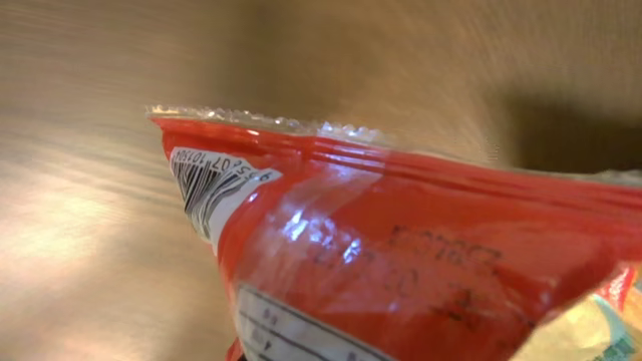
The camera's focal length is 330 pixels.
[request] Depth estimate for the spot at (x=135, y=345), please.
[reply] 285 millimeters
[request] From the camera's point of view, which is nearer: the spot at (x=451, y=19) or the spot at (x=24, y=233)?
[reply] the spot at (x=451, y=19)
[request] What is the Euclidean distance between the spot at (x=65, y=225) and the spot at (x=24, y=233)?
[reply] 44 millimeters
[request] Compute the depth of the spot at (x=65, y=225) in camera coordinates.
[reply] 255 millimeters
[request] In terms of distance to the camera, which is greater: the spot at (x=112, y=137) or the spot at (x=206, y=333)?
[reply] the spot at (x=206, y=333)
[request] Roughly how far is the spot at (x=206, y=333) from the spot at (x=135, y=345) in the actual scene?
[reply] 75 millimeters
